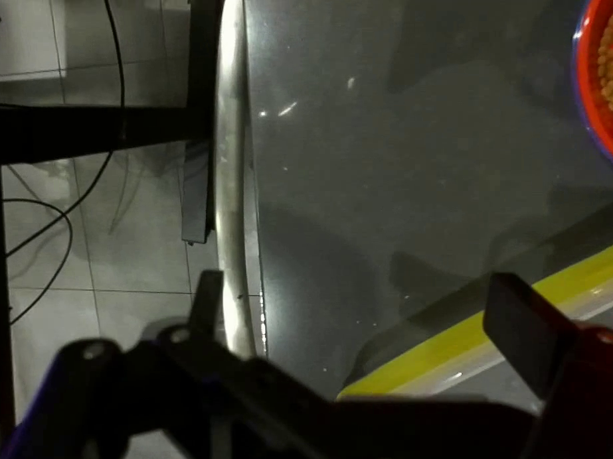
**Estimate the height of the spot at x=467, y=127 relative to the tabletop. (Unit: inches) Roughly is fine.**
0 inches.

